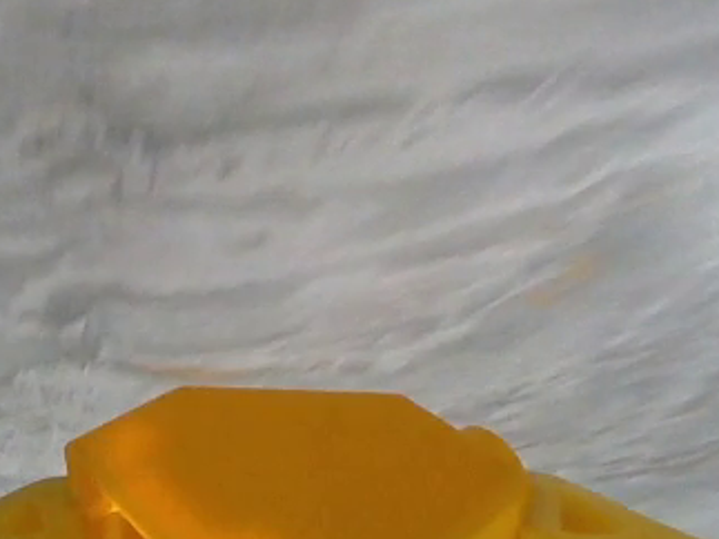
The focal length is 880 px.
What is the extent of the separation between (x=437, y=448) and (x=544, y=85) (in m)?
0.069

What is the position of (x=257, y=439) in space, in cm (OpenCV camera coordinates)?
(-0.9, 1.5, 8.0)

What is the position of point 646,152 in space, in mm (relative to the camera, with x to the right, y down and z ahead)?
(44, -18, 137)

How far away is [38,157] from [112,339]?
0.102ft

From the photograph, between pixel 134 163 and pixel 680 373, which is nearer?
pixel 134 163

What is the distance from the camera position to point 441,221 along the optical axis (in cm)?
13.6

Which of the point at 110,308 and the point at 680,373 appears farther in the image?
the point at 680,373

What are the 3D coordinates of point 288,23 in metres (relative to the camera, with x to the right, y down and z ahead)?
(-0.010, -0.035, 0.121)

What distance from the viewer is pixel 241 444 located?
3.12 inches

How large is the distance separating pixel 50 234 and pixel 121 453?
0.192 ft

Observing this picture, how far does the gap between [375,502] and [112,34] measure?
0.252 ft

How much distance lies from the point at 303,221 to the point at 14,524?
0.066 m

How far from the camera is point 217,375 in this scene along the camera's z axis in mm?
141

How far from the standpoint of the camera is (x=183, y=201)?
0.129 m

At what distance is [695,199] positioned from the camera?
14.2 centimetres

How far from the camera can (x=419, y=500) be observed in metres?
0.075

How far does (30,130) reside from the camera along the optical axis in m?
0.121

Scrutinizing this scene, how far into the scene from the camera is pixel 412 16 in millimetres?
123

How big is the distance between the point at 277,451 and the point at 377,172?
0.062m

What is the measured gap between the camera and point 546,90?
13.1cm
